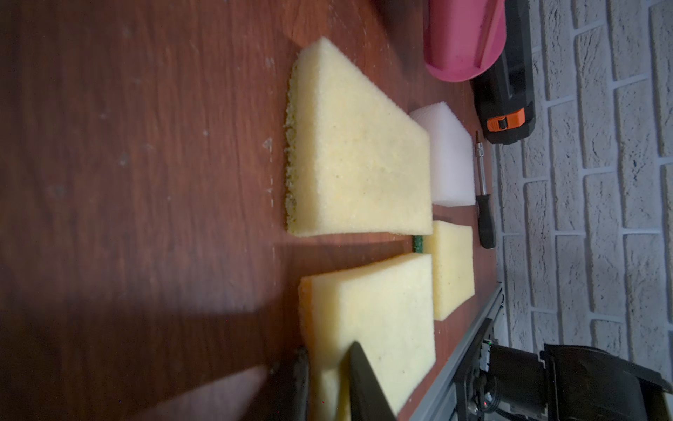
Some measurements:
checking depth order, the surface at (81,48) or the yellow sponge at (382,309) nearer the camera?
The surface at (81,48) is nearer.
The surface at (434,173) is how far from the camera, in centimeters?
It's roughly 18.2cm from the lens.
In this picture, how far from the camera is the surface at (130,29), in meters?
I'd estimate 0.061m.
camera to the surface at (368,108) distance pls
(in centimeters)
Maybe 11.2cm.
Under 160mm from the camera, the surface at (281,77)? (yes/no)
yes
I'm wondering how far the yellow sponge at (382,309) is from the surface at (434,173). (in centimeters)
Somewhere around 11.9cm.
